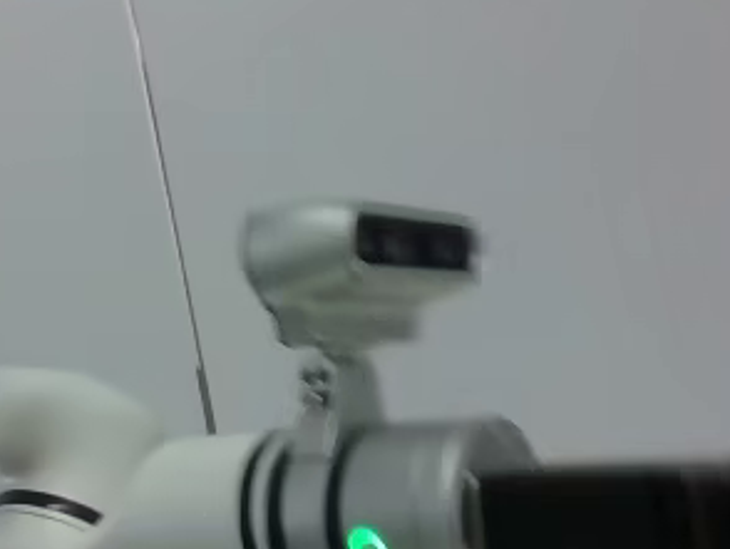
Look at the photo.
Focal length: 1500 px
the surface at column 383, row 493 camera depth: 50.7 cm
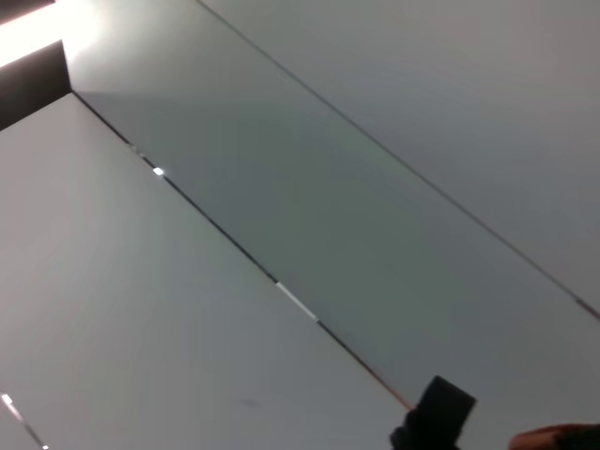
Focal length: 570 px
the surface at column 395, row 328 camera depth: 80.5 cm
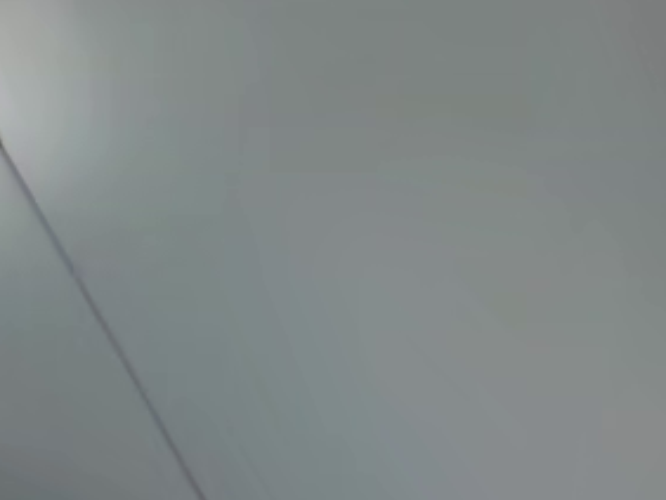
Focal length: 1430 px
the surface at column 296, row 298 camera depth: 77.9 cm
